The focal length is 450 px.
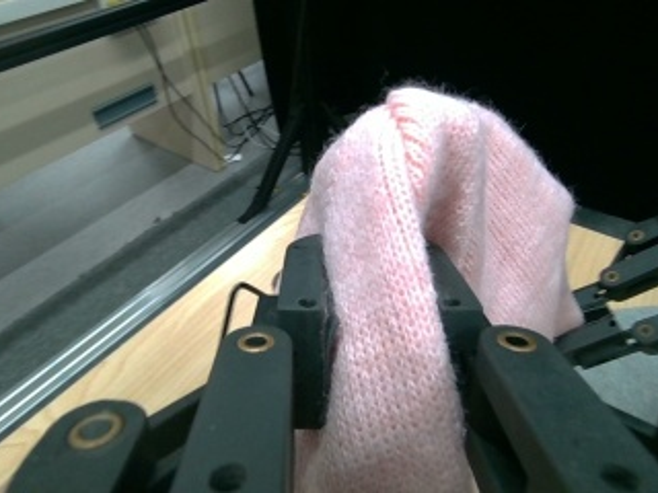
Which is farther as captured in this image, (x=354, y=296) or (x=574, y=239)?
(x=574, y=239)

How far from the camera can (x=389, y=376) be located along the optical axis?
0.255 feet

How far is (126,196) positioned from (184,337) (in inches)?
52.42

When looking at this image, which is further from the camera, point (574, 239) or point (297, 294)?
point (574, 239)

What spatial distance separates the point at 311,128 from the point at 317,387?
149.2 cm

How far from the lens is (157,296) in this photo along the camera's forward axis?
1231 millimetres

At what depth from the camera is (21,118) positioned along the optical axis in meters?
1.086

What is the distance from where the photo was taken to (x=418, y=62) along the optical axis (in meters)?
1.241

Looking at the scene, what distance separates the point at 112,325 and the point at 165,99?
725 millimetres

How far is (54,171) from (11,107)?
0.730 m

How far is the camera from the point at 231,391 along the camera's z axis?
61 millimetres

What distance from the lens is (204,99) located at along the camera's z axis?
4.989 ft

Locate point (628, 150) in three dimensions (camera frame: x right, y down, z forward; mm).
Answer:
(692, -221, 1047)

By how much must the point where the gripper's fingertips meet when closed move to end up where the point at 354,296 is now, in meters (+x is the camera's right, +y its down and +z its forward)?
(-0.001, 0.002, -0.028)

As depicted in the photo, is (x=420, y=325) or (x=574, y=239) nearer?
(x=420, y=325)

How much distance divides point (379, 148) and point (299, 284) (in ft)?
0.107

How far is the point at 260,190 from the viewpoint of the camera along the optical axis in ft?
4.877

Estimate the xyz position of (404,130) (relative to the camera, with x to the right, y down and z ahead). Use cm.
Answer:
(1.6, -2.4, 9.4)

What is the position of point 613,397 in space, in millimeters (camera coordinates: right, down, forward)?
(225, 119, 357)

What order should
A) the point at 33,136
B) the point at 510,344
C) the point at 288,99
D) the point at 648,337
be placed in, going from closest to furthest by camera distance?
the point at 510,344 < the point at 648,337 < the point at 33,136 < the point at 288,99

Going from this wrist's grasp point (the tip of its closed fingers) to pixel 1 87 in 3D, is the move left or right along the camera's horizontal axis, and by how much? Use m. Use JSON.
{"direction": "left", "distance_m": 0.784}

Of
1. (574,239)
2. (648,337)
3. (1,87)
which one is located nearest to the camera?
(648,337)

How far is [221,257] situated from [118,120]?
50.9 cm

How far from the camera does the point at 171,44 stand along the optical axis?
134.1cm

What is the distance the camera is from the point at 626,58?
0.935 meters

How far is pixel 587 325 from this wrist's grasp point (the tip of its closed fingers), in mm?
145

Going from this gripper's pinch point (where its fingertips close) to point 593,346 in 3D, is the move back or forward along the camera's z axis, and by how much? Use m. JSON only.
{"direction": "forward", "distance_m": 0.085}
